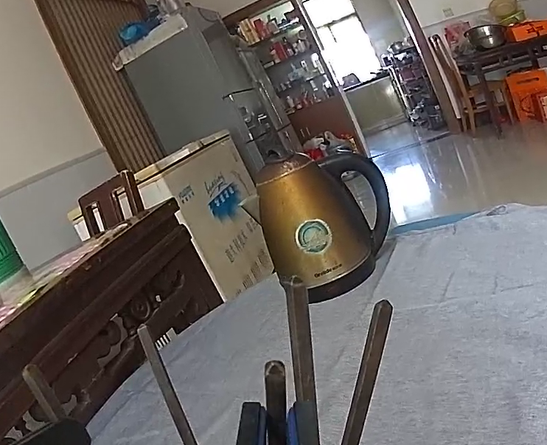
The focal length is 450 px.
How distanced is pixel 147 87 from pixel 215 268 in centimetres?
168.8

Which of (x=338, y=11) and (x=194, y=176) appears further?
(x=338, y=11)

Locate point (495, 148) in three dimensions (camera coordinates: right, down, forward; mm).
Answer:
(1715, -628, 3227)

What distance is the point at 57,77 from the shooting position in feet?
7.80

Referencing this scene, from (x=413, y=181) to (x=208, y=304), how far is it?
2.51 m

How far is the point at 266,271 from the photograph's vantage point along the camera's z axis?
2.57 meters

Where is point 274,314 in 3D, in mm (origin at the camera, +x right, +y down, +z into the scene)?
(2, 143, 697)

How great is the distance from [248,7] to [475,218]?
14.439 ft

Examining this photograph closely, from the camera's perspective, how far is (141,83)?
3.02 meters

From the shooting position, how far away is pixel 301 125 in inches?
180.71

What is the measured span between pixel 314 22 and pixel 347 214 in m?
4.46

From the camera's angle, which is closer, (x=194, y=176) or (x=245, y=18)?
(x=194, y=176)

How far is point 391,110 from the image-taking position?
4759 millimetres

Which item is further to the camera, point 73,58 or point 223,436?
point 73,58

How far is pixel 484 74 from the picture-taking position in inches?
146.33

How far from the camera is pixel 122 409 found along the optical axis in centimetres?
60.3

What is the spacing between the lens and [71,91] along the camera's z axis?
2.47m

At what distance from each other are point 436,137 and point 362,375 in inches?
179.22

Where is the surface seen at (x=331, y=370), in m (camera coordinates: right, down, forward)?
(0.066, 0.166, 0.490)

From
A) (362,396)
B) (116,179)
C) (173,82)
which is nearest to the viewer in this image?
(362,396)

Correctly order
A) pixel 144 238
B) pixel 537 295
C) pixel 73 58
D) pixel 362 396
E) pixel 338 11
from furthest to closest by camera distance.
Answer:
pixel 338 11 > pixel 73 58 > pixel 144 238 > pixel 537 295 > pixel 362 396

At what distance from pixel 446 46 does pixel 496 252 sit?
161.87 inches

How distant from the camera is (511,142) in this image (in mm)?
3226
